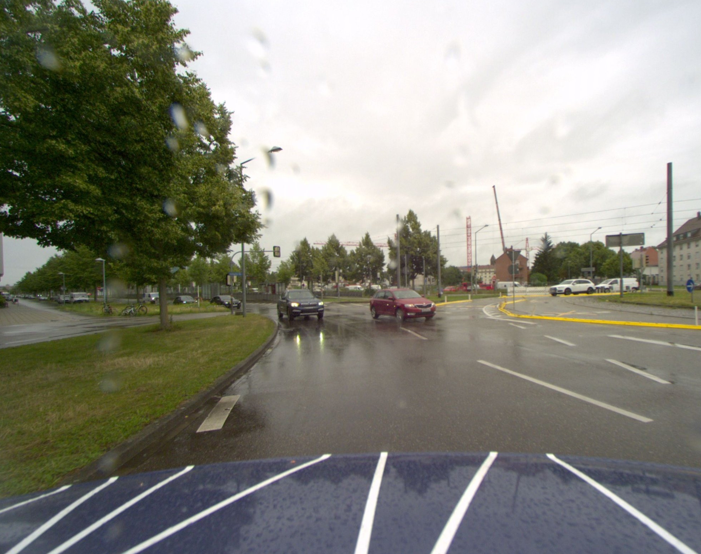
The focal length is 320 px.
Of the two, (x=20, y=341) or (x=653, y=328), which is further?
(x=20, y=341)

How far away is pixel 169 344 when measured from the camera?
11.8m

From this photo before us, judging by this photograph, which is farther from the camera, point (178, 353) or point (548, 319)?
point (548, 319)

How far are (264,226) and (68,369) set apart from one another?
25.5 ft

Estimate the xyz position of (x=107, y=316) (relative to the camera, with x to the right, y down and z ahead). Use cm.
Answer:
(-1833, 310, 2684)

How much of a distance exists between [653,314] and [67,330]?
25861 mm

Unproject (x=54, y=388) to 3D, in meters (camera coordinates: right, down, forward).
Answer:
(-5.47, 2.10, 6.62)

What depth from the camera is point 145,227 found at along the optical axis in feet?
25.6

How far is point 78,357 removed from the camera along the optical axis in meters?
10.3

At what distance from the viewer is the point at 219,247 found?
54.4 ft

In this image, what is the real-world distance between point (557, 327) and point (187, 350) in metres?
11.5

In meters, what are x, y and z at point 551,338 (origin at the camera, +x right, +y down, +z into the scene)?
(5.41, 1.66, 8.11)

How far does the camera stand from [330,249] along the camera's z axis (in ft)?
225

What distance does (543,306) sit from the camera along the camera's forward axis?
1712 centimetres

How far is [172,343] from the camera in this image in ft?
38.8

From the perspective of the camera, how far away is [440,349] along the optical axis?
301 inches

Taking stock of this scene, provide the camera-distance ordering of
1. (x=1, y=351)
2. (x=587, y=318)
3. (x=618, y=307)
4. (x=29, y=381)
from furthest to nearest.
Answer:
(x=618, y=307) → (x=1, y=351) → (x=587, y=318) → (x=29, y=381)

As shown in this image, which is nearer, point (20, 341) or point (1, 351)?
point (1, 351)

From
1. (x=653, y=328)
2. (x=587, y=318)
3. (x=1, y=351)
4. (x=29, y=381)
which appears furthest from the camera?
(x=1, y=351)

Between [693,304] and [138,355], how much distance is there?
20.4 meters

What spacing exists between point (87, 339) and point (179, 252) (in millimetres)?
5662

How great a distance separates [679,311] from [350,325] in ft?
43.4

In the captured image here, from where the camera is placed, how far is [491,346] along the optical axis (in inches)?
306
